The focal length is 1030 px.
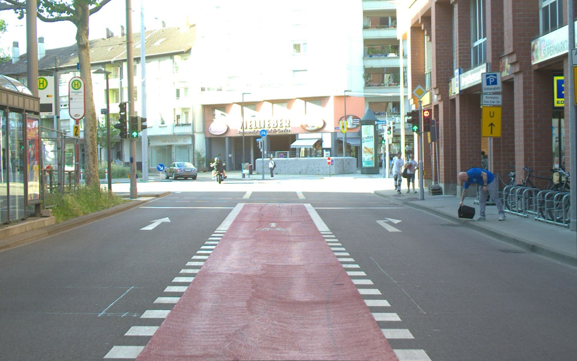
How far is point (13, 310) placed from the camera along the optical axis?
10220mm

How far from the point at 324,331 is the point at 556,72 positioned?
1925cm

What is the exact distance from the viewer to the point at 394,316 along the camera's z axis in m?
10.1

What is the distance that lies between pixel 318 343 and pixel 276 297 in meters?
2.74

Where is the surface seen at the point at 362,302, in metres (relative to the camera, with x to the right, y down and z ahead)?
(0.83, 1.35, 11.14)

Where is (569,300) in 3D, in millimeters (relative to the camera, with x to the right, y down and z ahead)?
(3138, 1365, 11404)

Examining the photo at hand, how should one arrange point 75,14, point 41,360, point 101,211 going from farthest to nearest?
1. point 75,14
2. point 101,211
3. point 41,360

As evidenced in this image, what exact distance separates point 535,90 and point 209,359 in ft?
67.7

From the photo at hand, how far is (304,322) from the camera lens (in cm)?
966

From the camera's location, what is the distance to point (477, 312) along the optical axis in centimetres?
1049

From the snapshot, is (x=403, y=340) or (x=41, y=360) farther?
(x=403, y=340)

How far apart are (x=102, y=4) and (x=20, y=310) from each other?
80.1ft

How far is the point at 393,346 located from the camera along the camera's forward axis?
8.49 metres

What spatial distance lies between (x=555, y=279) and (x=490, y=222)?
32.2 feet

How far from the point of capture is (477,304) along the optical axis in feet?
36.2

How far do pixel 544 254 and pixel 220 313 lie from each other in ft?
29.4

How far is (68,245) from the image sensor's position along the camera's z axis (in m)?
17.7

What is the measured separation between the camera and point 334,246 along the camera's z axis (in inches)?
733

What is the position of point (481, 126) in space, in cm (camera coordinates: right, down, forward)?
(690, -176, 3648)

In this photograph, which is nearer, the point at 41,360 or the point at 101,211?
the point at 41,360

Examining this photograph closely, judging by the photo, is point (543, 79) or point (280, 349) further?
point (543, 79)

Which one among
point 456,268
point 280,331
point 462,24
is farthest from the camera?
point 462,24

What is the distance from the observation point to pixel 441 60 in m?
40.6
